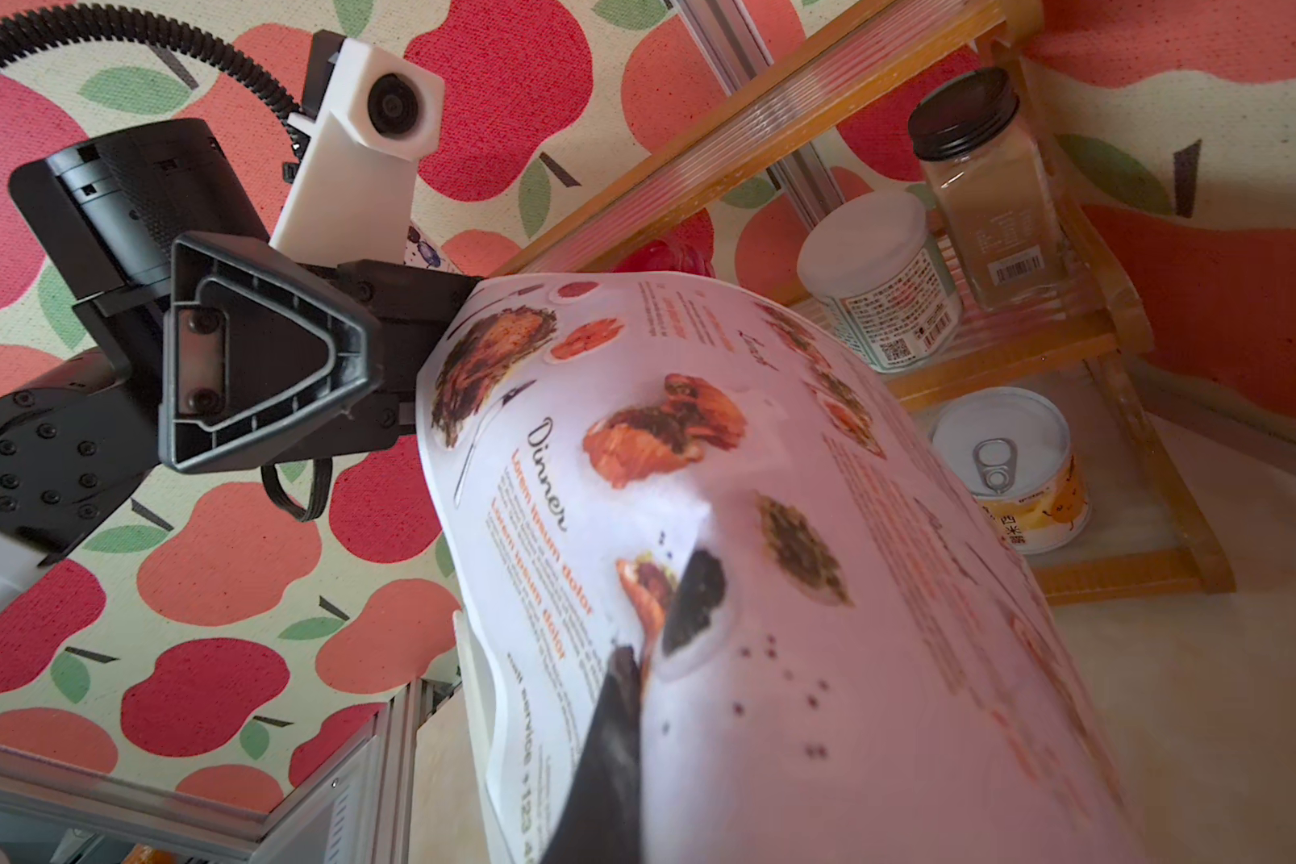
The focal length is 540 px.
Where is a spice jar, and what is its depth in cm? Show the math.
Position in the image: (976, 149)
Edge pixels: (949, 82), (1034, 293)
Size in pixels = sqrt((1034 - 949)**2 + (293 - 82)**2) = 227 px
Physical size ~ 10.6 cm
Distance from the camera = focal length * physical size / size in pixels = 540 * 10.6 / 227 = 25.2 cm
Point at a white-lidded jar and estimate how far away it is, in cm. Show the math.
Position in the image: (868, 267)
Edge pixels: (839, 207), (932, 352)
Size in pixels = sqrt((932 - 839)**2 + (352 - 207)**2) = 172 px
Physical size ~ 9.1 cm
Distance from the camera = focal length * physical size / size in pixels = 540 * 9.1 / 172 = 28.6 cm
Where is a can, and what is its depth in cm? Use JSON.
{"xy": [1002, 435], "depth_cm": 32.7}
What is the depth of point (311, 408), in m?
0.131
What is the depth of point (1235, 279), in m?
0.288
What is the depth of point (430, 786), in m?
0.570
